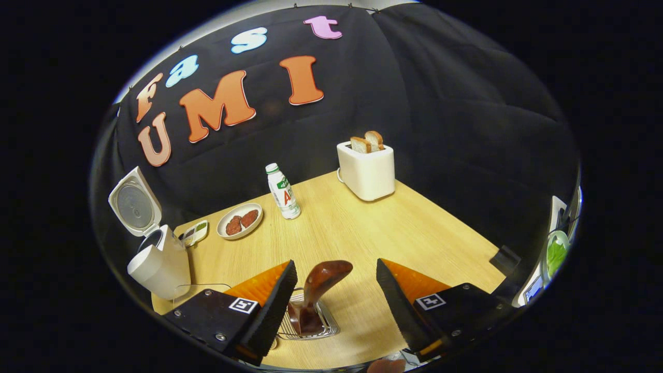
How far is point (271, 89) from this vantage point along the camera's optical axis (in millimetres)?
559

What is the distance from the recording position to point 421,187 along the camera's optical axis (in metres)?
0.874

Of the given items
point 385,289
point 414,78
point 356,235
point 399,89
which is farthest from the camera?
point 399,89

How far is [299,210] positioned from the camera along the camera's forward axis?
0.506 meters

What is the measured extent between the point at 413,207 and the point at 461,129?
0.509 meters

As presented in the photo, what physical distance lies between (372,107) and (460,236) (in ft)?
2.415

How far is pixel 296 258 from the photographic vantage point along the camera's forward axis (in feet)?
1.140

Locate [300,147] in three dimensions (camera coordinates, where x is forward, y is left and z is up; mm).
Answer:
(734, 154, 219)

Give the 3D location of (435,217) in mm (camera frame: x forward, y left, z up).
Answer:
(350, -253, -77)

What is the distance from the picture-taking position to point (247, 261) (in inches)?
14.13

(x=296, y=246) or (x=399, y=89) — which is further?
(x=399, y=89)

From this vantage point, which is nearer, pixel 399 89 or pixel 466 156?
pixel 466 156

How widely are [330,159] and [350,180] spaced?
319 mm

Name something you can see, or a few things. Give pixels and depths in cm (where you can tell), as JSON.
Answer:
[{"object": "wire chopstick holder", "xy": [330, 327]}, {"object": "cooker", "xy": [155, 264]}, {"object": "small dish", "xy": [195, 233], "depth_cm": 50.8}, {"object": "dark wooden spoon", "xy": [320, 282]}, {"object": "small white bottle", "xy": [283, 191], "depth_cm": 44.9}, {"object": "wooden table", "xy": [393, 233], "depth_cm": 34.9}]

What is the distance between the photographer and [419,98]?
643mm

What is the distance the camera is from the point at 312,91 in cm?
61.6

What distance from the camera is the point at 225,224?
536 mm

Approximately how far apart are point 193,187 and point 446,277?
3.495 feet
